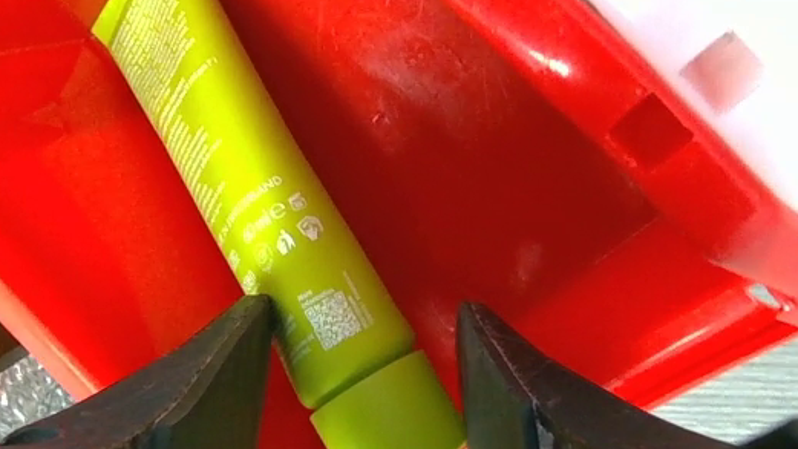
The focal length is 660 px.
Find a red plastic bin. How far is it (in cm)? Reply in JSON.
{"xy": [542, 192], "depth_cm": 16.2}
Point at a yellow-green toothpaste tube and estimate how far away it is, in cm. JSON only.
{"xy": [385, 417], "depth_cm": 13.4}
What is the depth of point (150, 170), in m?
0.176
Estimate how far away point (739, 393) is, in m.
0.164
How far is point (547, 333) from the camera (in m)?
0.162
